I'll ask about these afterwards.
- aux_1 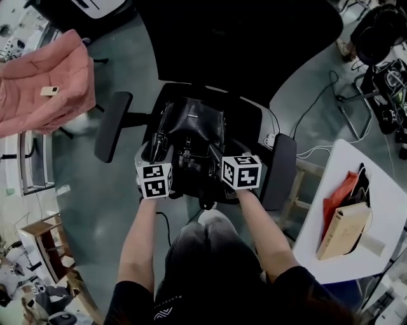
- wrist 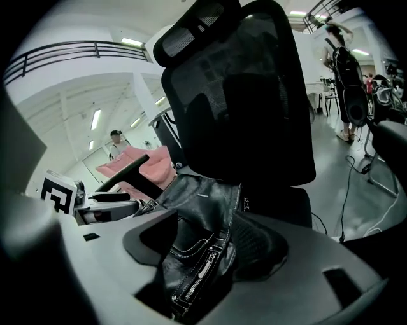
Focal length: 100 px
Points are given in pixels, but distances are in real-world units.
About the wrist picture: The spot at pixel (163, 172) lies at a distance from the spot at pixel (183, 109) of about 82.6 cm.
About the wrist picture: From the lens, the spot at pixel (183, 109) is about 33.9 cm away.
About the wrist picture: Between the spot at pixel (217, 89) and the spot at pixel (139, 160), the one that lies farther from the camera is the spot at pixel (139, 160).
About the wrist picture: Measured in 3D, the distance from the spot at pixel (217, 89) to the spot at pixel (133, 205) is 35.2 cm.
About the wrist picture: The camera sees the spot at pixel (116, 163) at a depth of 95.2 cm.
